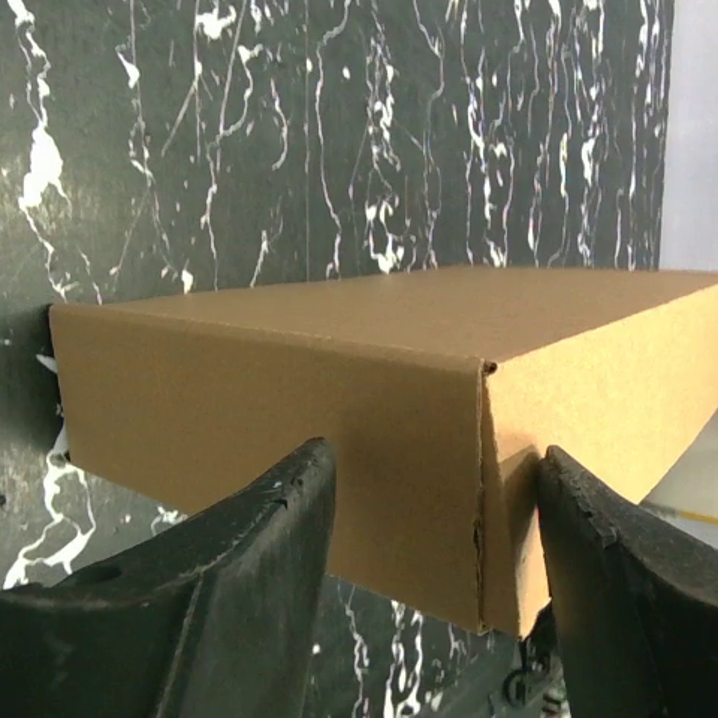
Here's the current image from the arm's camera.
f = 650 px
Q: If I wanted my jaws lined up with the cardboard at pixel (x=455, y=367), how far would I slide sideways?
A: 0.5 centimetres right
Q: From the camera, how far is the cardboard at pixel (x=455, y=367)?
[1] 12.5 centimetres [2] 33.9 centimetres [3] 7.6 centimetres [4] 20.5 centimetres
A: [1]
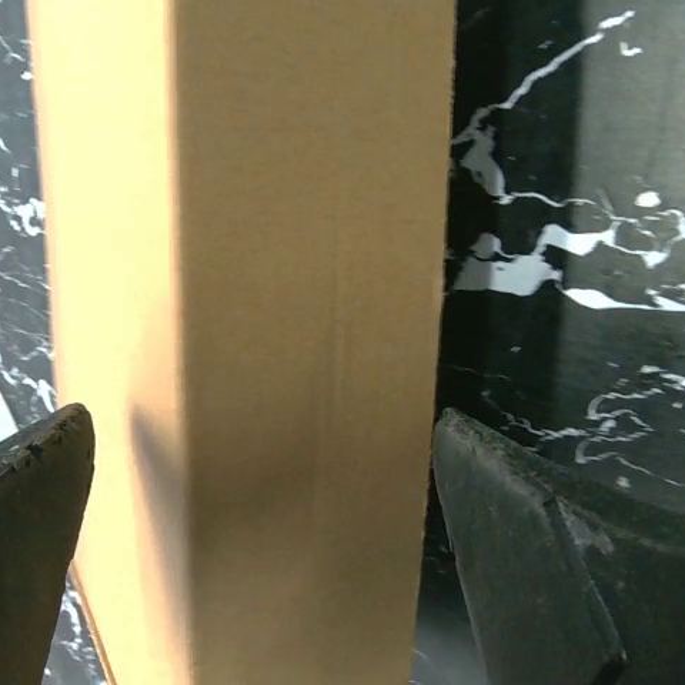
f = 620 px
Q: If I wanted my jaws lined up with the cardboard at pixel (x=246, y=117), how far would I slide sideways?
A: 0.2 centimetres left
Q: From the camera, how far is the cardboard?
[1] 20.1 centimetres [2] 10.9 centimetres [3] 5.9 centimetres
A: [2]
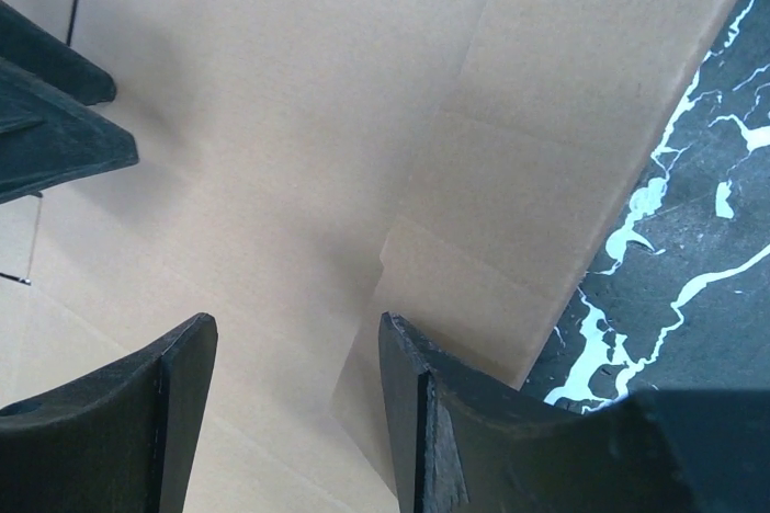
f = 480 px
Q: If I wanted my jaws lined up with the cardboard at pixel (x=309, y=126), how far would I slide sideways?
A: 0.5 centimetres right
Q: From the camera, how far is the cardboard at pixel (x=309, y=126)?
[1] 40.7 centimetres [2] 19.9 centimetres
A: [2]
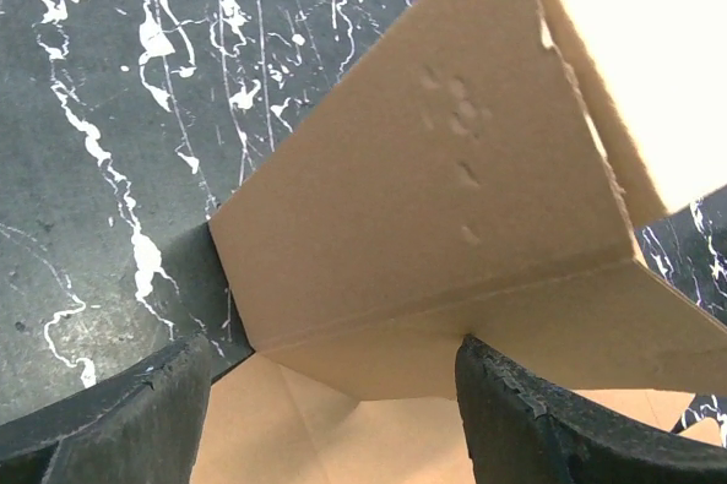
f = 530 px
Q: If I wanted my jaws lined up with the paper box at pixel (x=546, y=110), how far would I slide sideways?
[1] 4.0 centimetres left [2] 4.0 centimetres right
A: [2]
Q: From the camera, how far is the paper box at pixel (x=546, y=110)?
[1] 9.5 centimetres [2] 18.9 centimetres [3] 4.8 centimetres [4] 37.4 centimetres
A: [1]
